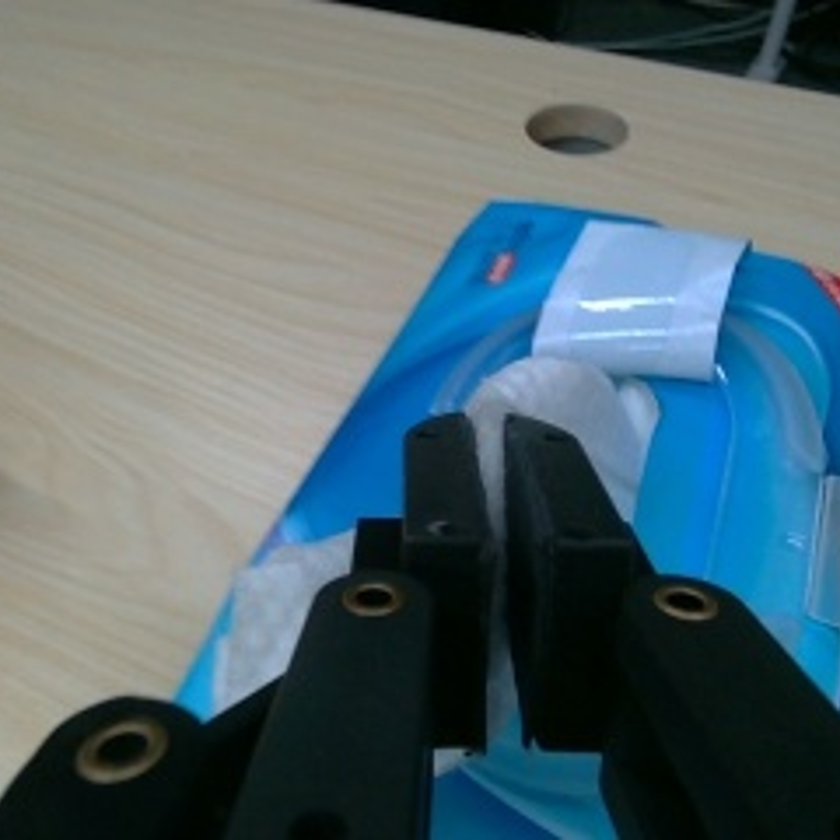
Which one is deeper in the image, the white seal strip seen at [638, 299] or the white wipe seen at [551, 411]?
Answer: The white seal strip is farther.
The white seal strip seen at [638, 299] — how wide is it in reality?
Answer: My estimate is 3.6 centimetres.
